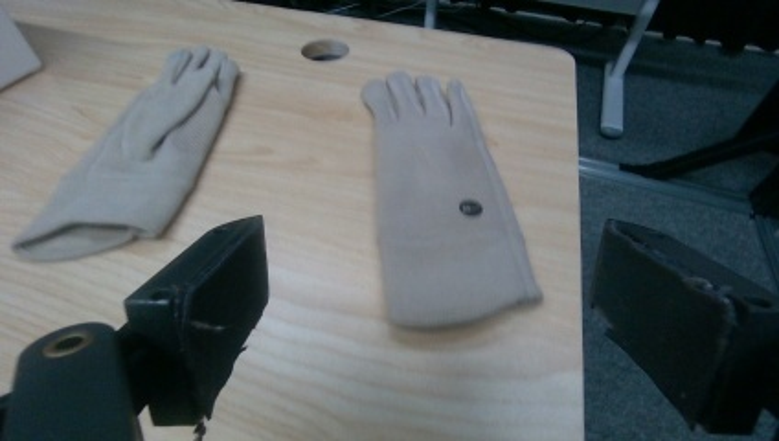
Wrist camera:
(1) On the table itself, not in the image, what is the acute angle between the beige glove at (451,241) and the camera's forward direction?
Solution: 7°
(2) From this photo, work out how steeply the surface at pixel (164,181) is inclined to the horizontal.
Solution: 4°
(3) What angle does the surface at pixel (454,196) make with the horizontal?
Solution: 3°
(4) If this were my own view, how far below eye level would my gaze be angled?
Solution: 49°
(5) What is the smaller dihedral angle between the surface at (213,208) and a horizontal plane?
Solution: 0°
